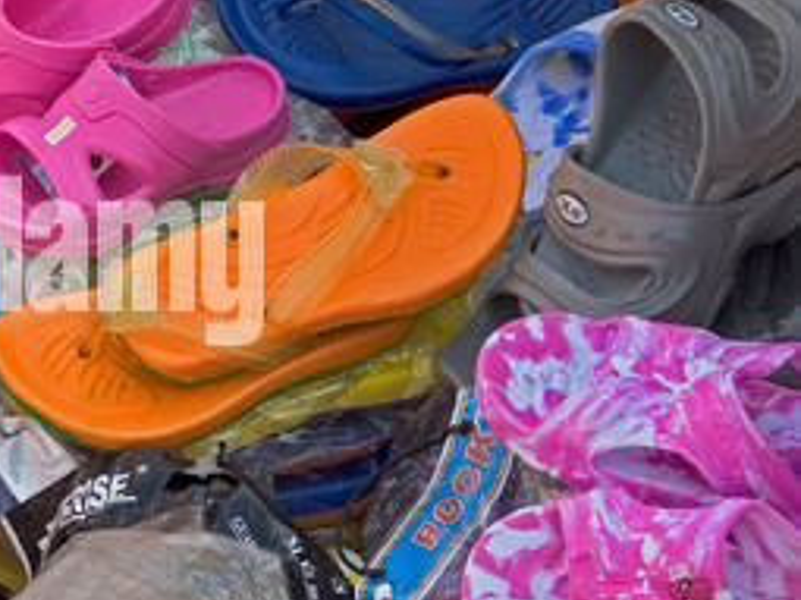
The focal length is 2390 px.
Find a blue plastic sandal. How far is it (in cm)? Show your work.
Location: (403, 17)
Edges: (224, 26), (614, 1)
Size in the image = √((614 − 224)² + (26 − 1)²) = 391 px
Actual size ≈ 23.9 cm
Depth = focal length × actual size / size in the image = 2390 × 23.9 / 391 = 146.1 cm
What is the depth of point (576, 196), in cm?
120.8
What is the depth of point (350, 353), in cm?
125.5
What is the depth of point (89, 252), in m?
1.359
